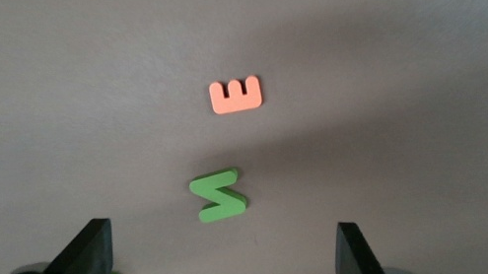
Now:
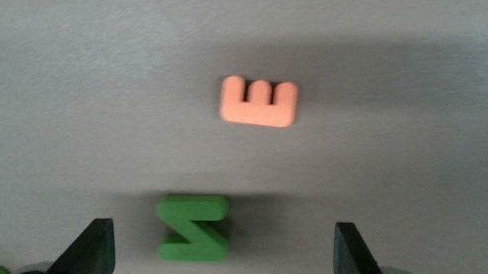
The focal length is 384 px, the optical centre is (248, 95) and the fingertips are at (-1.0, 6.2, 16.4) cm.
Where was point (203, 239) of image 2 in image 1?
[228, 199]
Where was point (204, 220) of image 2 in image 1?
[224, 186]
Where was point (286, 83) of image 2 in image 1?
[250, 77]
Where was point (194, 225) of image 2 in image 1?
[218, 191]
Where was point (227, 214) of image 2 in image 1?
[239, 177]
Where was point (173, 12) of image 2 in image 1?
[162, 52]
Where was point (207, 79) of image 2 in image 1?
[198, 90]
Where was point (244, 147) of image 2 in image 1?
[237, 128]
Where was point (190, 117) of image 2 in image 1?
[195, 119]
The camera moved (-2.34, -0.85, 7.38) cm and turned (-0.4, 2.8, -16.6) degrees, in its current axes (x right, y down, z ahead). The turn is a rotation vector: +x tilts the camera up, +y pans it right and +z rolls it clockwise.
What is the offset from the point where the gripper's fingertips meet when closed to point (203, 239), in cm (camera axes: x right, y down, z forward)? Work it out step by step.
Match in image 1: (228, 199)
Lens distortion: small
Without the rotation = (228, 199) rotated by (0.4, -2.8, 16.6) degrees = (181, 184)
Parallax in y = 184 - 239 = -55 px
Pixels from centre = 184 - 95 = 89 px
Depth = (focal length · move down - pixels from centre · move ahead) / parallax = (384 · (-0.85) - 89 · 7.38) / (-55) = (-326.4 - 656.82) / (-55) = -983.22 / (-55) = 17.9 cm
Right of the camera = (x - centre x) · depth / focal length = (203 - 248) · 17.9 / 384 = -2.1 cm
Down from the camera = (y - centre y) · depth / focal length = (239 - 95) · 17.9 / 384 = 6.7 cm
Offset = (right, down, depth) - fingertips = (-2.1, 6.7, 17.9) - (-1.0, 6.2, 16.4) = (-1.1, 0.5, 1.5) cm
Would the fingertips close on that exact spot? maybe
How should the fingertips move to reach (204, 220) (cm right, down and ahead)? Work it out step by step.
Match in image 1: (224, 186)
Lens distortion: small
Without the rotation = (224, 186) rotated by (0.4, -2.8, 16.6) degrees = (181, 170)
Parallax in y = 170 - 220 = -50 px
Pixels from centre = 170 - 95 = 75 px
Depth = (focal length · move down - pixels from centre · move ahead) / parallax = (384 · (-0.85) - 75 · 7.38) / (-50) = (-326.4 - 553.5) / (-50) = -879.9 / (-50) = 17.6 cm
Right of the camera = (x - centre x) · depth / focal length = (204 - 248) · 17.6 / 384 = -2.0 cm
Down from the camera = (y - centre y) · depth / focal length = (220 - 95) · 17.6 / 384 = 5.7 cm
Offset = (right, down, depth) - fingertips = (-2.0, 5.7, 17.6) - (-1.0, 6.2, 16.4) = (-1.0, -0.5, 1.2) cm
Would the fingertips close on that exact spot? maybe
